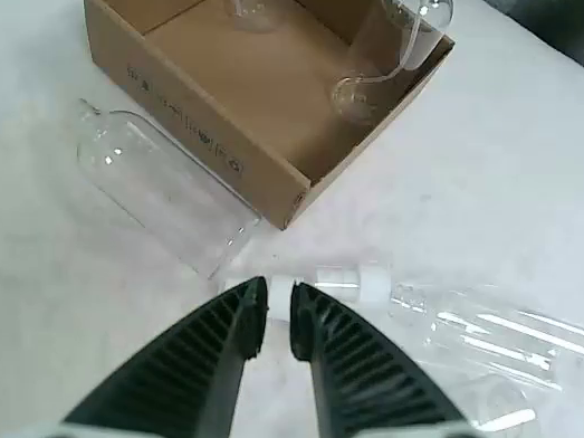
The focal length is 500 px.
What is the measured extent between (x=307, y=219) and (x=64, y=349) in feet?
0.463

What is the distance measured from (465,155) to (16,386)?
0.291 metres

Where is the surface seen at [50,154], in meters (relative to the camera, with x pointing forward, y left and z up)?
(0.270, 0.129, 0.034)

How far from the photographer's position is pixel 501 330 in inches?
11.54

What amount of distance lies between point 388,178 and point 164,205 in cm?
13.9

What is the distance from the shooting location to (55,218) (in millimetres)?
258

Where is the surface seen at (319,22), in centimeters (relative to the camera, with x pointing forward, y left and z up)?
(37.5, -2.1, 14.7)

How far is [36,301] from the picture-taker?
0.781ft

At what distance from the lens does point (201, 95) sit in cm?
25.2

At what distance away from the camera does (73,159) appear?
0.272m

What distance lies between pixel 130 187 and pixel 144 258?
42mm

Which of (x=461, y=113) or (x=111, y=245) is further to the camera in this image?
(x=461, y=113)

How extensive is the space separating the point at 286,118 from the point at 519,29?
0.248m

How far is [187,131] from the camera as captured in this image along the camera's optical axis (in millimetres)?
283

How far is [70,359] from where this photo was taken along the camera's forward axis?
232 mm

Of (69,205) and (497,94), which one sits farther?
(497,94)

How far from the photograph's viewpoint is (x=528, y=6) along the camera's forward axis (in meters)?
0.463

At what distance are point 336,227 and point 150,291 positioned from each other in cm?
11.0

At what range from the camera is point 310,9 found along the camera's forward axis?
370 mm

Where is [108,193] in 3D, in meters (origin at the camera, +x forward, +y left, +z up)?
(0.270, 0.098, 0.013)
